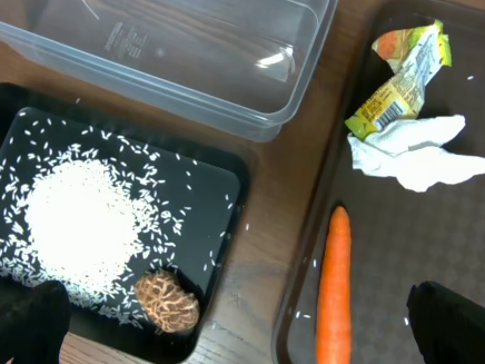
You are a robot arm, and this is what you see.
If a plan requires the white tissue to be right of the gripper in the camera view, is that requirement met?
Yes

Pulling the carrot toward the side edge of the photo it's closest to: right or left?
Right

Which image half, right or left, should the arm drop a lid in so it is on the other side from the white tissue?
Left

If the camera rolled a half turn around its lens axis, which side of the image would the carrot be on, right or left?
Left

